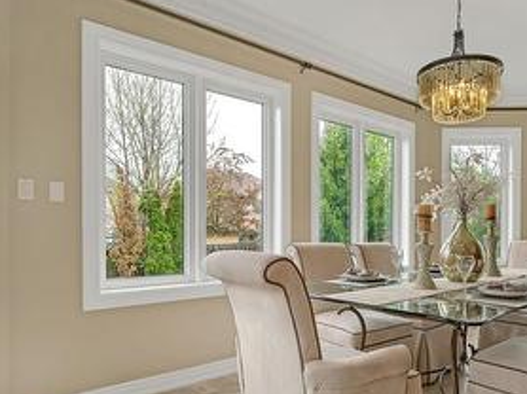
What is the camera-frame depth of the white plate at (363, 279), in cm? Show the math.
Edge pixels: (339, 277), (388, 280)
Actual size across the line of sight ≈ 28.9 cm
Size in pixels = √((388 − 339)² + (280 − 277)²) = 49 px
Focal length ≈ 410 px
Distance from the camera = focal length × actual size ÷ size in pixels = 410 × 28.9 ÷ 49 = 241.8 cm
